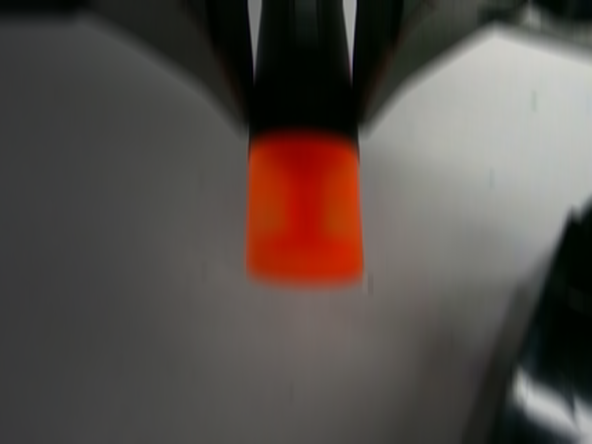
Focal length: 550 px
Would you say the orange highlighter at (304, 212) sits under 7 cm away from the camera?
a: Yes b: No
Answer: b
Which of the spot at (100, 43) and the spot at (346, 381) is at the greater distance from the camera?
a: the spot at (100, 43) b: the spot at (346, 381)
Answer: a
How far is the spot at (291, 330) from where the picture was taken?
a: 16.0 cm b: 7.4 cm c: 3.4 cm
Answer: a
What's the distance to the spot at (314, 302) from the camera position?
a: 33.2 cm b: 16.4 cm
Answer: b
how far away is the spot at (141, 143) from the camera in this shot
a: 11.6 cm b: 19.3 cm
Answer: b
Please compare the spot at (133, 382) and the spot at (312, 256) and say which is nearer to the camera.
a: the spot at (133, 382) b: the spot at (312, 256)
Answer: b
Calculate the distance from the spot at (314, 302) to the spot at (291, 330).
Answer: 1.1 cm
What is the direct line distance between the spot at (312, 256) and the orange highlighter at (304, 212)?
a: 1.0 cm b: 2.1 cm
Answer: a
